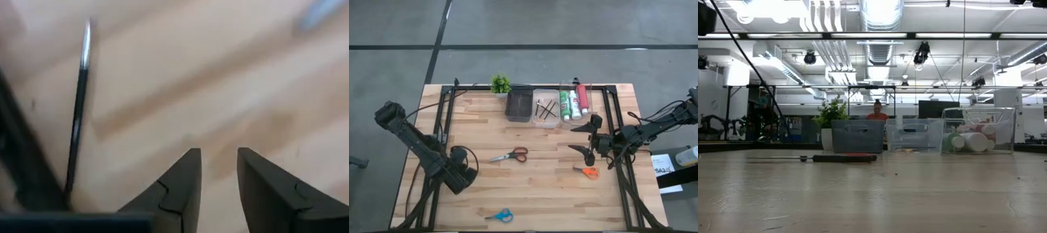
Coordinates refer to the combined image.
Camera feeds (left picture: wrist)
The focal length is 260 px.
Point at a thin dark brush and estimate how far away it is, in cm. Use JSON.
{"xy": [80, 102], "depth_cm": 20.1}
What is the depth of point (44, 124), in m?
0.205
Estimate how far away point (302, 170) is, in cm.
20.1
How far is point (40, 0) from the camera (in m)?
0.197
